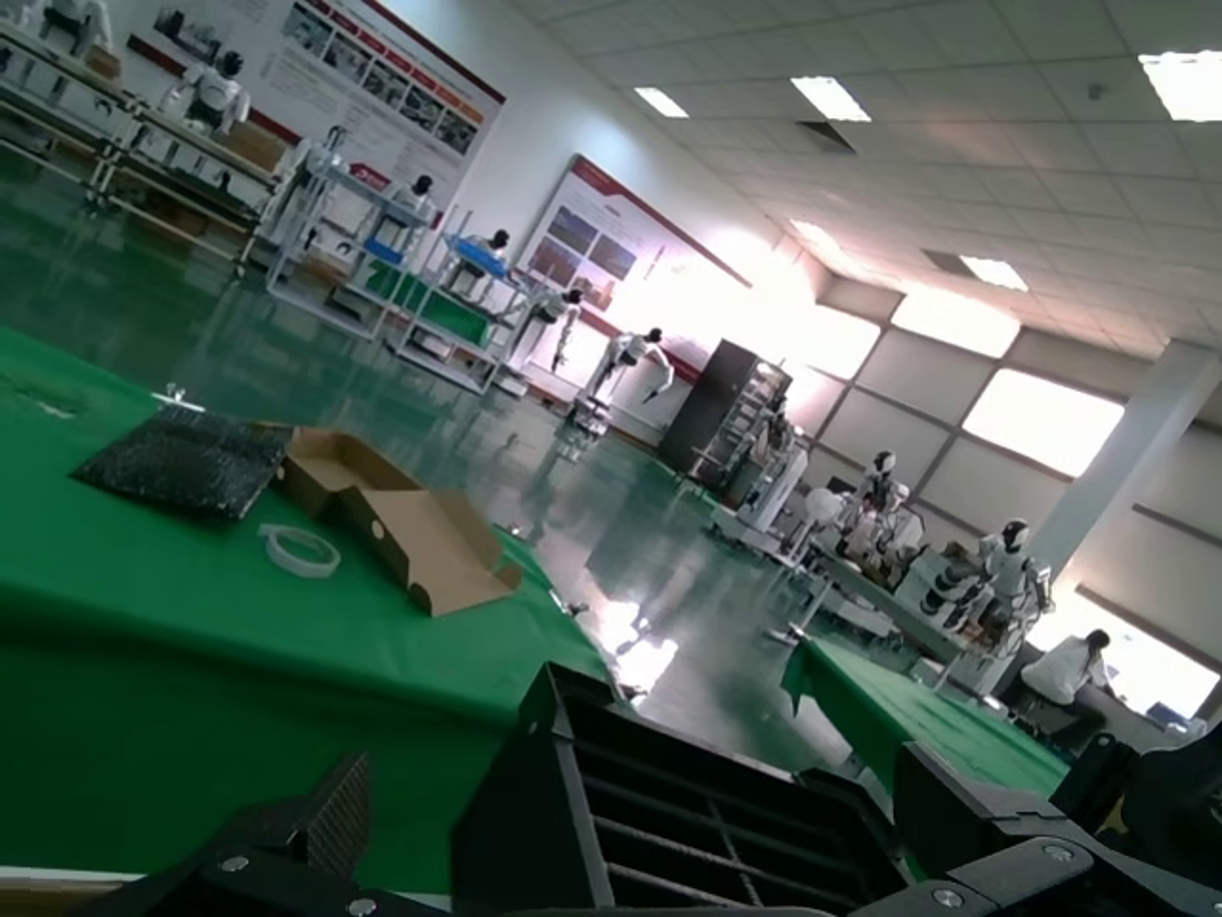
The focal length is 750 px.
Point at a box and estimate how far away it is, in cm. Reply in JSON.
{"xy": [430, 535], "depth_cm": 109.0}
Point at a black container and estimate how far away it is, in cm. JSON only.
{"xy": [711, 812], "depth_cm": 56.1}
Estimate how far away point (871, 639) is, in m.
6.91
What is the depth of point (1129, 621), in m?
6.78
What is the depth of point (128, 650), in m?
0.65
